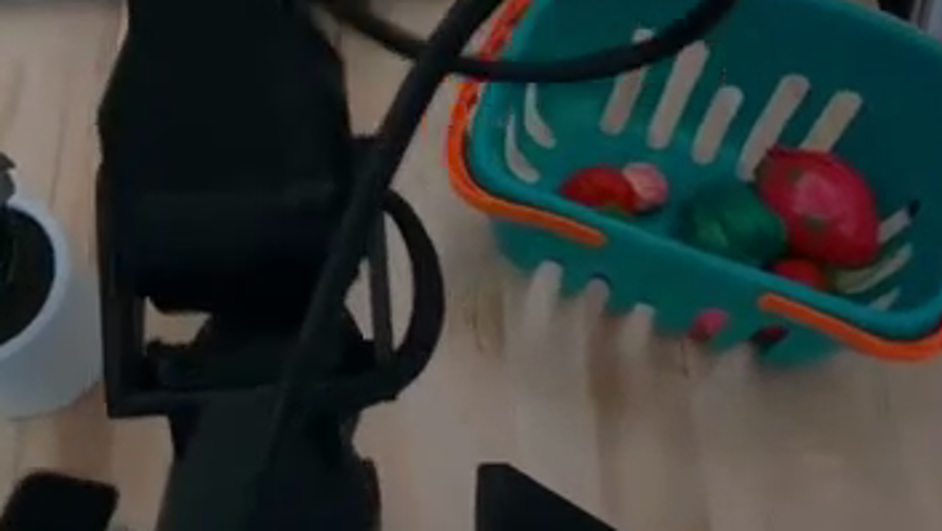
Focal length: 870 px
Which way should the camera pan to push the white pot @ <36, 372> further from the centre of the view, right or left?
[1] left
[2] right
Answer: [2]
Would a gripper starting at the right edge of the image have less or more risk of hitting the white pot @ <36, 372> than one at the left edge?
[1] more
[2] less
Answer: [2]
